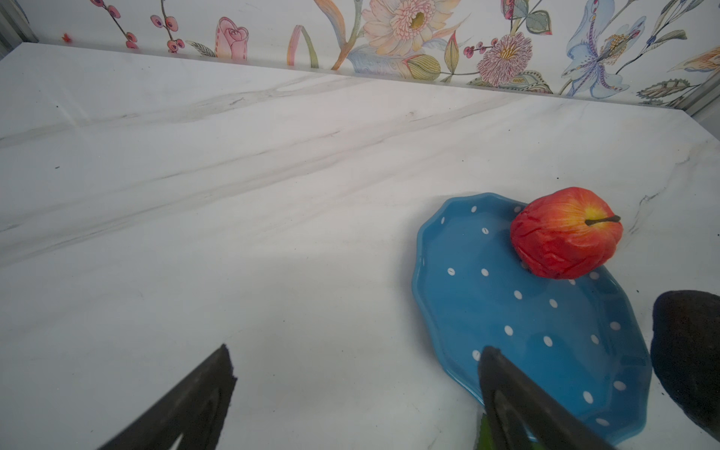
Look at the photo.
how far do I still have to push forward to be even with the fruit bowl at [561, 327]
[inches] A rough figure will do. Write numbers in words.

four inches

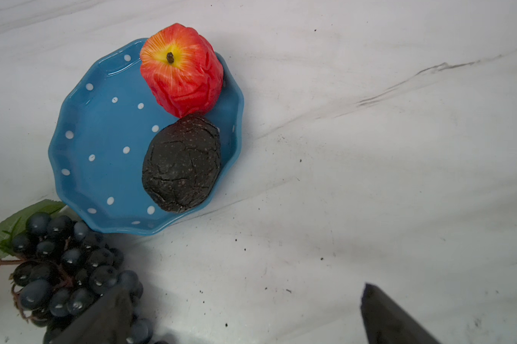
how far do I still have to push forward to be even with the blue polka-dot fruit bowl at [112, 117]
[inches] A rough figure will do. Write numbers in words.

eight inches

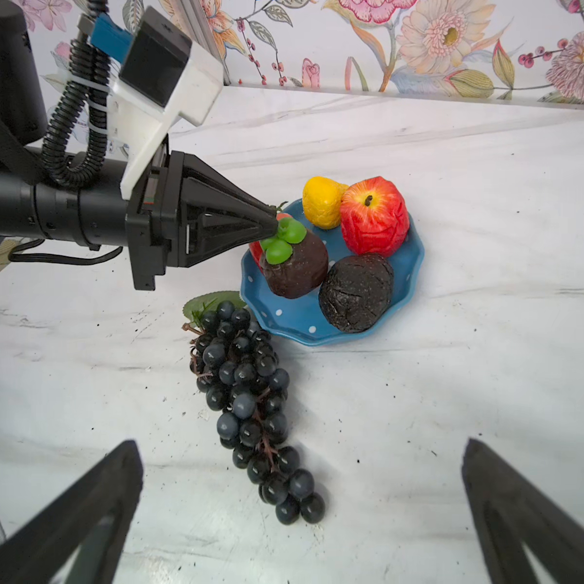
how far do I still have to push forward to be even with the apple at [374, 215]
[inches] A rough figure will do. Write numbers in words.

nine inches

